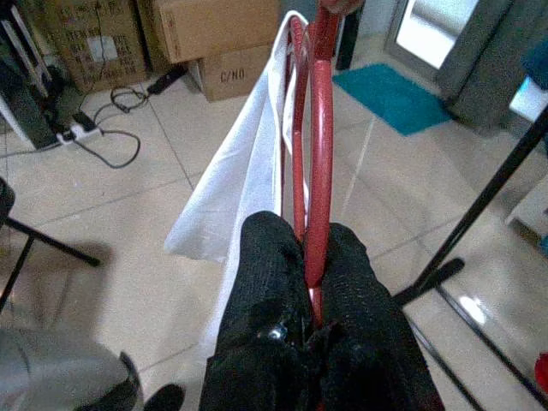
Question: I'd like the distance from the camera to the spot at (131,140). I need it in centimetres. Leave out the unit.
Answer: 126.8

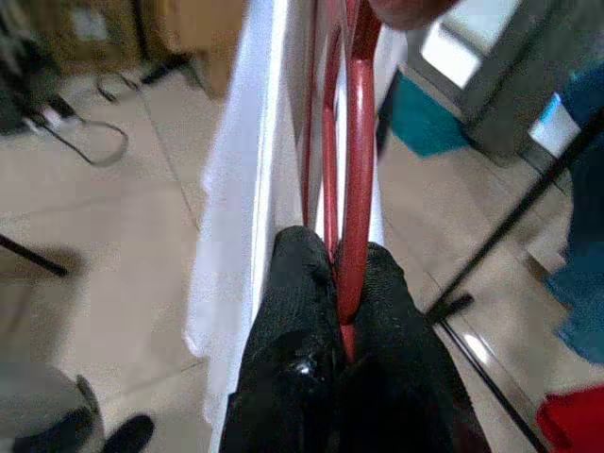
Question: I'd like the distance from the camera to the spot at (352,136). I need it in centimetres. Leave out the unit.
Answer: 6.2

